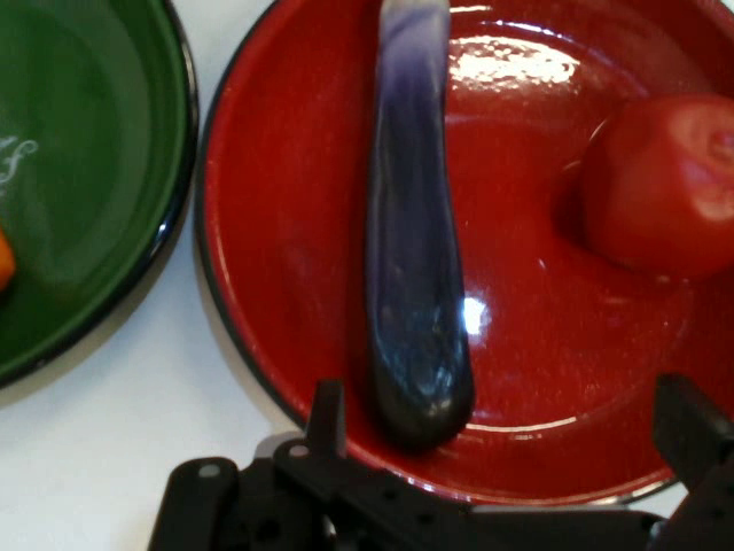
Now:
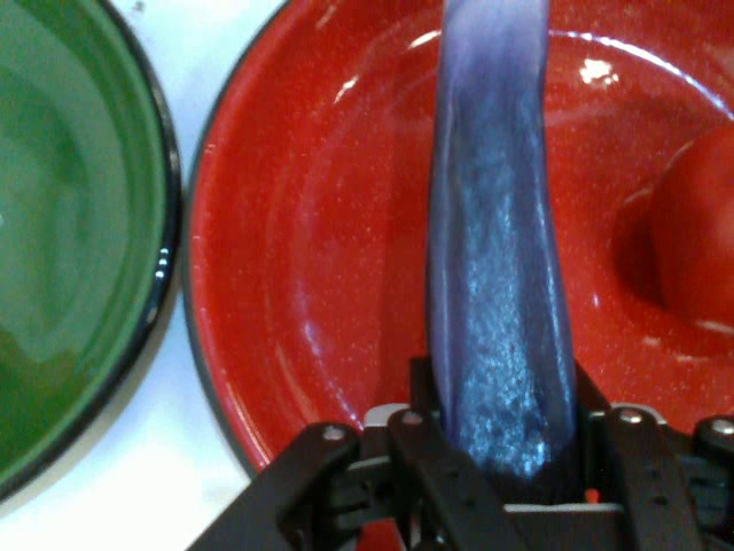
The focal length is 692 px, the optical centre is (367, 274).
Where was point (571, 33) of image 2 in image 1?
[526, 26]
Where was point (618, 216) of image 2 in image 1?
[556, 176]
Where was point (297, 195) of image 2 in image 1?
[292, 142]
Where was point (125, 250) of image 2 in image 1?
[145, 176]
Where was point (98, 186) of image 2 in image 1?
[123, 122]
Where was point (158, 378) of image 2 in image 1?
[166, 287]
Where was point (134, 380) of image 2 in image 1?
[145, 288]
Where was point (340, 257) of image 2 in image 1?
[325, 196]
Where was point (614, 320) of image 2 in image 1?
[547, 260]
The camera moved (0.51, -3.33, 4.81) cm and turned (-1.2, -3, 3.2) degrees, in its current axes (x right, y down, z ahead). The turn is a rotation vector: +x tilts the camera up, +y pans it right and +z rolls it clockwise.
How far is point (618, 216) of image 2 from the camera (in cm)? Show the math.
Match in image 1: (556, 176)
Lens distortion: small
Without the rotation = (556, 176) rotated by (1.2, 3, -3.2) degrees = (590, 148)
Parallax in y = 148 - 216 = -68 px
Pixels from centre = 148 - 274 = -126 px
Depth = (focal length * move down - pixels from centre * move ahead) / parallax = (692 * (-3.33) - (-126) * 4.81) / (-68) = (-2304.36 - (-606.06)) / (-68) = -1698.3 / (-68) = 25.0 cm
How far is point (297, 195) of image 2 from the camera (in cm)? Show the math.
Match in image 1: (292, 142)
Lens distortion: small
Without the rotation = (292, 142) rotated by (1.2, 3, -3.2) degrees = (321, 131)
Parallax in y = 131 - 195 = -64 px
Pixels from centre = 131 - 274 = -143 px
Depth = (focal length * move down - pixels from centre * move ahead) / parallax = (692 * (-3.33) - (-143) * 4.81) / (-64) = (-2304.36 - (-687.83)) / (-64) = -1616.53 / (-64) = 25.3 cm
